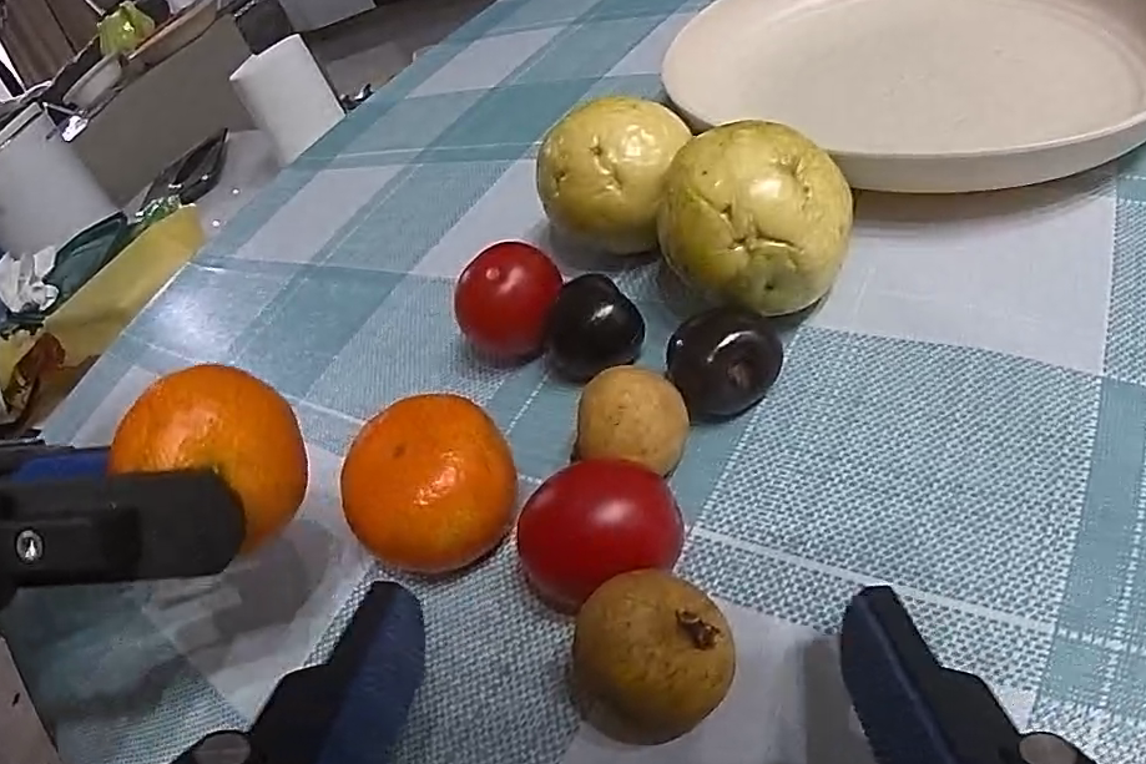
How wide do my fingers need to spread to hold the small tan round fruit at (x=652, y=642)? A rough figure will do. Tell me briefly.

About 1 inch.

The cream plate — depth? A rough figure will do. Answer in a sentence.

I'd estimate 10 inches.

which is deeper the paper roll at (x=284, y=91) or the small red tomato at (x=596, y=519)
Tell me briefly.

the paper roll

